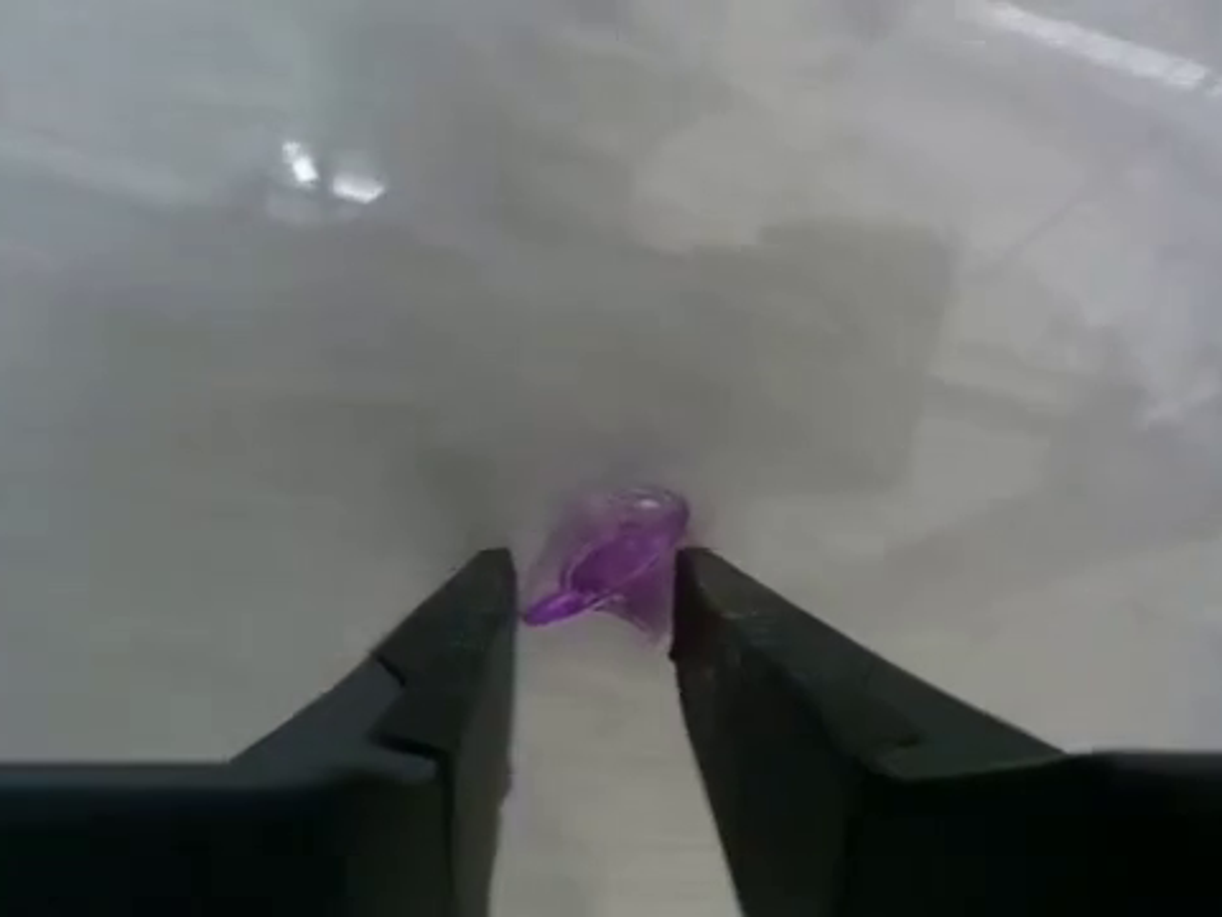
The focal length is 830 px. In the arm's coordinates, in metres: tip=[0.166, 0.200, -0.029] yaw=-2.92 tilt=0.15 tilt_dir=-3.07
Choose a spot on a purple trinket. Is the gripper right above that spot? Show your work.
Purple trinket: pixel (609, 561)
Going straight down, the gripper lands at: (612, 594)
Offset right in the image: about -0.002 m
Offset up in the image: about 0.009 m
Image right, in the arm's axes = (cos(yaw), sin(yaw)) = (cos(-2.92), sin(-2.92)) = (-0.976, -0.220)
Image up, in the arm's axes = (-sin(yaw), cos(yaw)) = (0.220, -0.976)
Move = offset right * image right + offset up * image up = -0.002 * (-0.976, -0.220) + 0.009 * (0.220, -0.976) = (0.004, -0.008) m
Goal = tip + move = (0.166, 0.200) + (0.004, -0.008) = (0.170, 0.192) m
Distance to move = sqrt(0.004^2 + (-0.008)^2) = 0.009 m
Lined up (within 0.02 m)? 0.009 < 0.02, so yes
